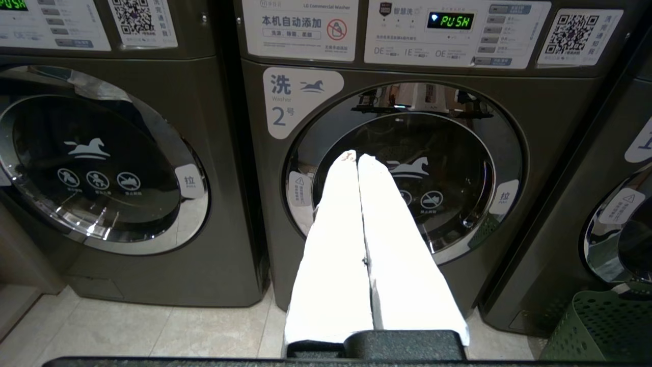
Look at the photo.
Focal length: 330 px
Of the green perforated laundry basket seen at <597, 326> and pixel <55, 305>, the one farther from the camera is pixel <55, 305>.
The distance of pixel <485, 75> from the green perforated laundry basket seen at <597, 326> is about 0.87 m.
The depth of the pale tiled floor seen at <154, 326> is 1.11 m.
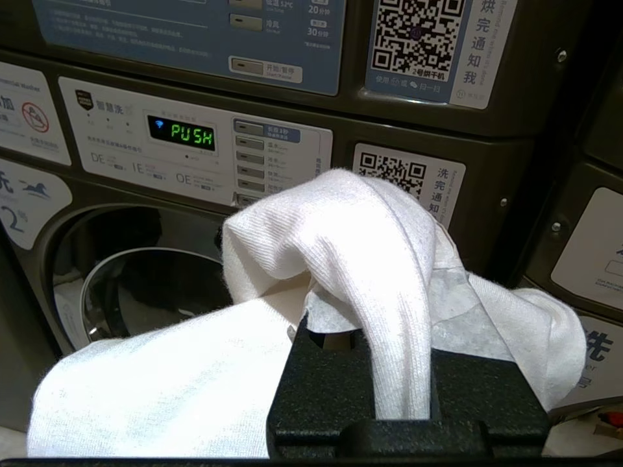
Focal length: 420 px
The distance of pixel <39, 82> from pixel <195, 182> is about 0.18 m.
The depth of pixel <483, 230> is 0.40 m.
